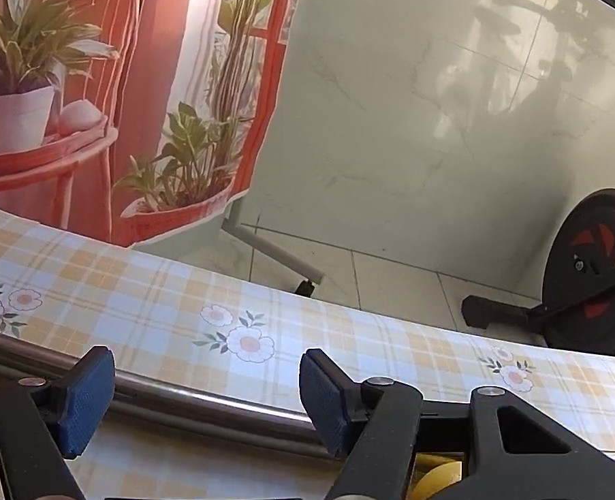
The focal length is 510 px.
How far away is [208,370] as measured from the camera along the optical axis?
0.353m

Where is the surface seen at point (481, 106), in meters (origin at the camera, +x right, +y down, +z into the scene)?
(0.491, -0.383, 1.311)

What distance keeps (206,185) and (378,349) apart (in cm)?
68.2

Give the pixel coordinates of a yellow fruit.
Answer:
[436, 479]

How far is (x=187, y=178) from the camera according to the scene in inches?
38.00

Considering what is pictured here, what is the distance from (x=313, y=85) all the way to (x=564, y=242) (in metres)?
0.840

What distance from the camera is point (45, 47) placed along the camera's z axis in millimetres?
527

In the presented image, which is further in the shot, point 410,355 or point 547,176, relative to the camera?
point 547,176

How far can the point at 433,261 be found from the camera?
5.093ft

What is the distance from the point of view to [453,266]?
1567mm

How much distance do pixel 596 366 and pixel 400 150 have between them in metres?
0.937

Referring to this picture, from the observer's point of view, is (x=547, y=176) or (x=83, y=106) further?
(x=547, y=176)

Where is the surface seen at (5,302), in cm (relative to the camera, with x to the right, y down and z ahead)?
(-22.4, 4.1, 33.4)

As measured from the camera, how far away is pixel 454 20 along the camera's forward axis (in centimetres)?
119.1

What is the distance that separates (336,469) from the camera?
0.315 metres

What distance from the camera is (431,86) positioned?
127.8cm

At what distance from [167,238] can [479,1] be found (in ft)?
3.230

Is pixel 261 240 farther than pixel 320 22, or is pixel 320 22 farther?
pixel 261 240
